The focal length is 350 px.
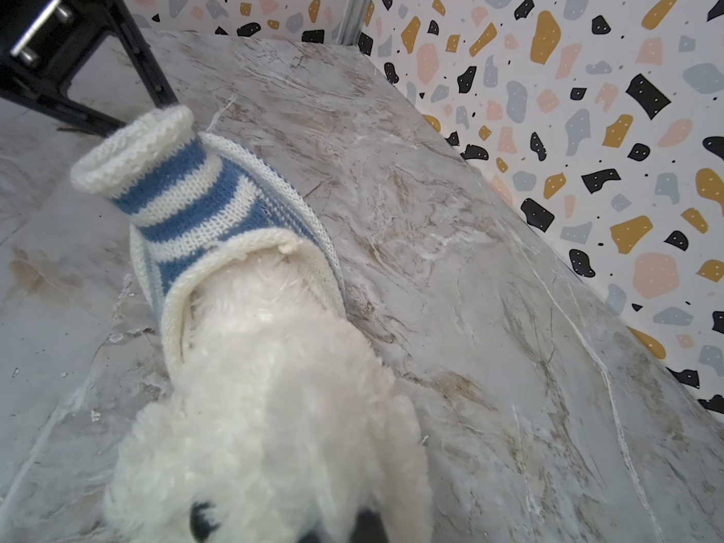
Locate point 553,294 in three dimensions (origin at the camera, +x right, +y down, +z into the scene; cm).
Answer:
(25.9, 3.0, 49.1)

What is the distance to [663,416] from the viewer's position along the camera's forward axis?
43.3 cm

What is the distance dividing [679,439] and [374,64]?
0.763 metres

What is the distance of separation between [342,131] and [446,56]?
0.903 feet

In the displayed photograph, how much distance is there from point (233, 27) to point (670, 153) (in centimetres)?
69.7

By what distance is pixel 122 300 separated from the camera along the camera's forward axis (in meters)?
0.258

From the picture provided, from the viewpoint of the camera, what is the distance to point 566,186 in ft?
1.863

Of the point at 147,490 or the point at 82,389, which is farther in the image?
the point at 82,389

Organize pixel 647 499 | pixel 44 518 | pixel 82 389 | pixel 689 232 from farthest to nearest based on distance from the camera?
pixel 689 232 → pixel 647 499 → pixel 82 389 → pixel 44 518

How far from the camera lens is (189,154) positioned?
0.148 metres

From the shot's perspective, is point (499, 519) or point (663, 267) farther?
point (663, 267)

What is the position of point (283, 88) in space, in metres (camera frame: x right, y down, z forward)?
(-0.122, -0.262, 0.531)

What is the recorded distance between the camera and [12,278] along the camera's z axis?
0.773 feet

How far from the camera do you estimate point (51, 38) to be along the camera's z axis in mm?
132

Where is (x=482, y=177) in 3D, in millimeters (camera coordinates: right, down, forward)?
(215, -159, 649)

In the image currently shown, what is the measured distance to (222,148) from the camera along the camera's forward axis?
0.560 feet

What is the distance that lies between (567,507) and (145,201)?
1.268 ft

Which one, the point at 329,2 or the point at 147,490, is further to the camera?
the point at 329,2

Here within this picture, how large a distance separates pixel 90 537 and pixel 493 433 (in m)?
0.305

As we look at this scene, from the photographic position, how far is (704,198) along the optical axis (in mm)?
465

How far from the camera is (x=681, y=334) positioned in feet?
1.676

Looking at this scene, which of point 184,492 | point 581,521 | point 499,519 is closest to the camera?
point 184,492

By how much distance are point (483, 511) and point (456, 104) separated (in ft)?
1.980
